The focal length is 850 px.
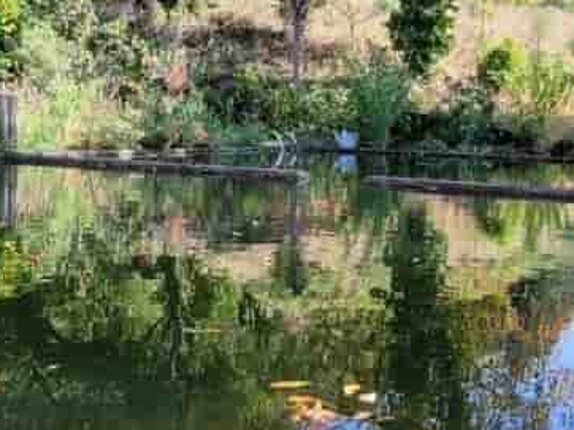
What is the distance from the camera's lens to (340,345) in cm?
271

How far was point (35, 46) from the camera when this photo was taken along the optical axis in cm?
1161

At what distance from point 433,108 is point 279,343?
1067 cm

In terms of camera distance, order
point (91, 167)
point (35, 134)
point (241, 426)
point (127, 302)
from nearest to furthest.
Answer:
point (241, 426), point (127, 302), point (91, 167), point (35, 134)

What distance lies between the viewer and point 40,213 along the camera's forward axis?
18.1 ft

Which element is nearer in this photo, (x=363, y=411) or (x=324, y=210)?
(x=363, y=411)

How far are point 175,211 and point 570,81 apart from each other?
8897mm

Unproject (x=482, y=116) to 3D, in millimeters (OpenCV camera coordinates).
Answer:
(2936, -1474, 12596)

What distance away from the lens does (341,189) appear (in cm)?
743

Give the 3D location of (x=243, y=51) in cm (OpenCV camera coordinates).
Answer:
(-83, -313, 1620)

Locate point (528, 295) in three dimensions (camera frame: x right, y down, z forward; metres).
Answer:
(0.98, 0.33, 3.45)

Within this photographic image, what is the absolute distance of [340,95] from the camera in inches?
529

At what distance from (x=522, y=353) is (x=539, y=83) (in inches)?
422

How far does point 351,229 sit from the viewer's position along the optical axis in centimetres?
521

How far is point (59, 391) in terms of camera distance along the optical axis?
228 centimetres

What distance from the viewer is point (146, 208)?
19.5 ft

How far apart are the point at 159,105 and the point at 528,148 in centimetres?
542

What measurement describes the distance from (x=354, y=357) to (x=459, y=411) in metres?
0.49

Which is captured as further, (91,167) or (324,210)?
(91,167)

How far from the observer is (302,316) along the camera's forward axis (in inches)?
120

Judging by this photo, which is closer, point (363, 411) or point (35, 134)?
point (363, 411)

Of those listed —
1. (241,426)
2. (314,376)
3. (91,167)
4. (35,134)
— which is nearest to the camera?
(241,426)

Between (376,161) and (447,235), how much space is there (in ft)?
20.7
